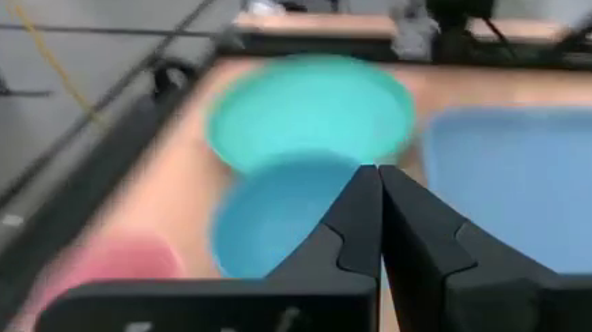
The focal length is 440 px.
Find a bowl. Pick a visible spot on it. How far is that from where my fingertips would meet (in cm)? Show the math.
Where the fingertips would meet: pixel (373, 179), depth ~ 11.0 cm
Bowl: pixel (268, 221), depth ~ 38.1 cm
Ahead = object depth - fingertip depth = 38.1 - 11.0 = 27.1 cm
Right of the fingertips ~ -6.5 cm
Down from the fingertips ~ 8.3 cm
Total distance = sqrt(ahead**2 + right**2 + down**2) = sqrt(27.1**2 + (-6.5)**2 + 8.3**2) = 29.1 cm
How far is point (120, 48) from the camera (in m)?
2.65
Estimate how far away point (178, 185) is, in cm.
47.6
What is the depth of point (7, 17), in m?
3.13
